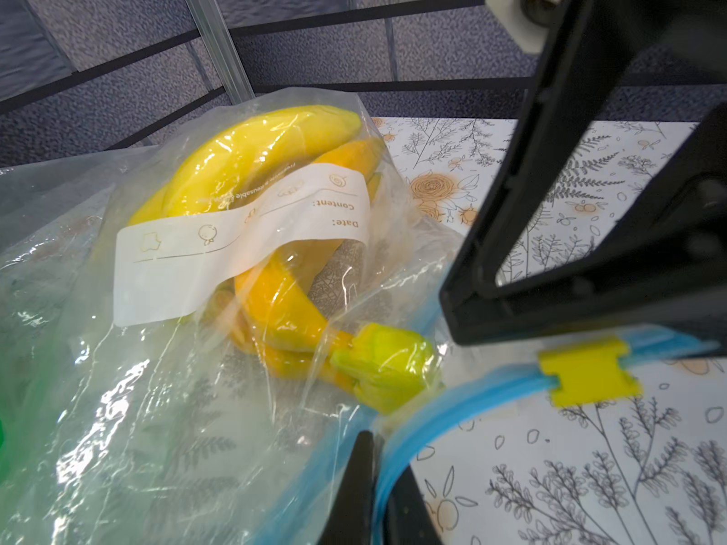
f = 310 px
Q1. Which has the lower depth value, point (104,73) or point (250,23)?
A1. Point (104,73), it seems.

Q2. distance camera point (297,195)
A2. 158 mm from the camera.

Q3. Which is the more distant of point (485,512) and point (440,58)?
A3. I'd go with point (440,58).

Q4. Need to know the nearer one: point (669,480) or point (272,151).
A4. Should be point (669,480).

